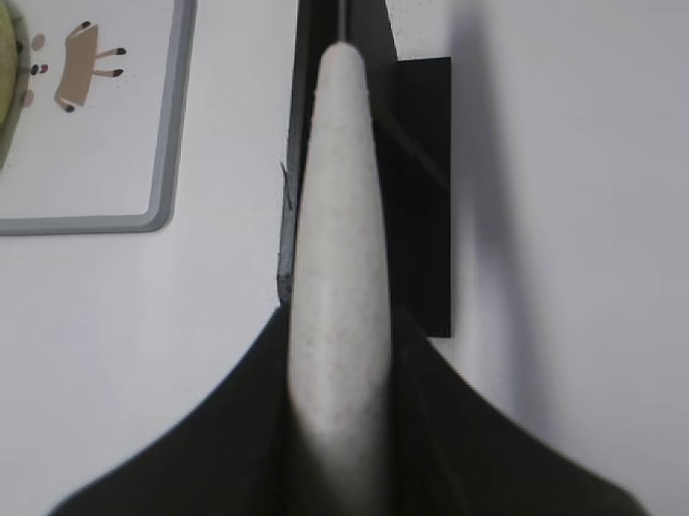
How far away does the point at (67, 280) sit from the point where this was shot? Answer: 31.8 cm
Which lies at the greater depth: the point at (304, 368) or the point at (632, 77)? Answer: the point at (632, 77)
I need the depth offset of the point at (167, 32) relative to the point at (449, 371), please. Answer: 24.7 cm
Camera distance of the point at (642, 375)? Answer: 24.2 cm
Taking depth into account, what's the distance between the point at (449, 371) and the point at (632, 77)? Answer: 25.0 cm
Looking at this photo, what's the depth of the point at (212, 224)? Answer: 30.6 cm
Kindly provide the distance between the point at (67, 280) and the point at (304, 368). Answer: 27.9 cm
